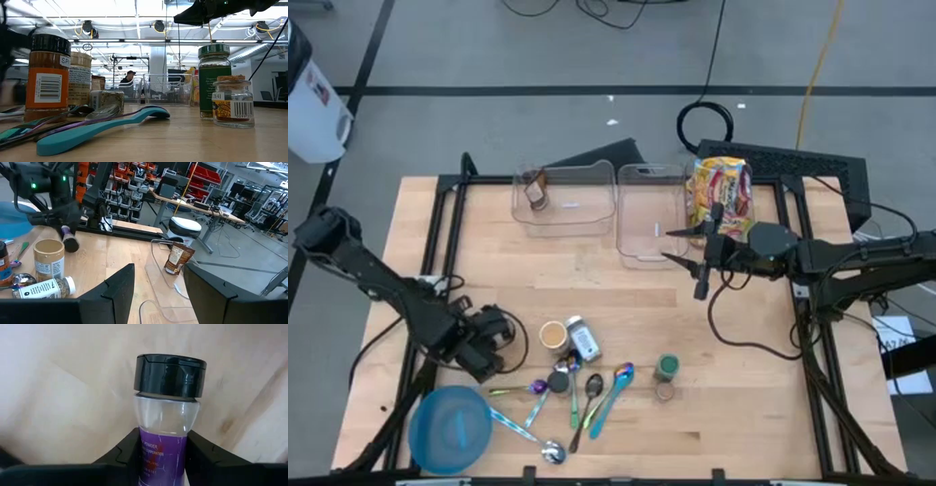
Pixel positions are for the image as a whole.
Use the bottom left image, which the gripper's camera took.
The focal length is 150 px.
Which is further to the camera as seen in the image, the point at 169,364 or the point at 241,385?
the point at 241,385

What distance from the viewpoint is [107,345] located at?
0.142 metres

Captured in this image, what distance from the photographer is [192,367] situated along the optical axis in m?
0.076

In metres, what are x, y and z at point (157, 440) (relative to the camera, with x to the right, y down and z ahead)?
(0.007, 0.018, 0.079)

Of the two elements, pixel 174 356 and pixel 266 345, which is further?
pixel 266 345

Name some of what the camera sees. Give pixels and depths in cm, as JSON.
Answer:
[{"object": "pale wooden table", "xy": [53, 391], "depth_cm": 15.3}]

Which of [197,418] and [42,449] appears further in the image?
[42,449]

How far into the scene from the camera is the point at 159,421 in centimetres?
7.9

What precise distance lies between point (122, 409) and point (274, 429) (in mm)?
145

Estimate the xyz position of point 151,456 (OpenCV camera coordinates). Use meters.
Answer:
(0.003, 0.028, 0.081)

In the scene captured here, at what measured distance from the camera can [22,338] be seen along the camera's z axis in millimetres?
151

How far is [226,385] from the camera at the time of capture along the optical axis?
135 mm

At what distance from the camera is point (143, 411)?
8.2cm

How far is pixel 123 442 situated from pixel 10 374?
16.4 centimetres

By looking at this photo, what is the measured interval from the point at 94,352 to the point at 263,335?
156 mm

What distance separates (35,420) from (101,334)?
0.118 meters

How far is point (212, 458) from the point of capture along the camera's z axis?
6.1 centimetres

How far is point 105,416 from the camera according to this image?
0.150 m
